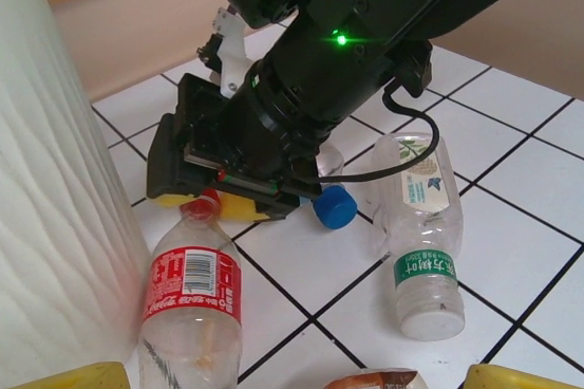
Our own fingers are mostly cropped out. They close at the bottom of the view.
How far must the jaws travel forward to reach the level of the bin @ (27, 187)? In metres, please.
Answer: Close to 0.093 metres.
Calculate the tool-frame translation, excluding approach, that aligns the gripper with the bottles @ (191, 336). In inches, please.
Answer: The gripper should go 2.3 inches left and 3.4 inches down.
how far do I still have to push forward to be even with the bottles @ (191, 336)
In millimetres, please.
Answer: 118 millimetres.
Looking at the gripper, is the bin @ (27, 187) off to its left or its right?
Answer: Confirmed: left.
